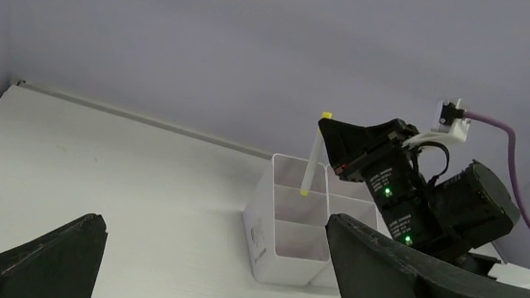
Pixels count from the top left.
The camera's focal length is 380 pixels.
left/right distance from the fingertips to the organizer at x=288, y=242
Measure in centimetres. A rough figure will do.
About 9 cm to the right, I think.
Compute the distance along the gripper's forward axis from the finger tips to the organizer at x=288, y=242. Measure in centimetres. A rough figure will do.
About 20 cm, forward only.
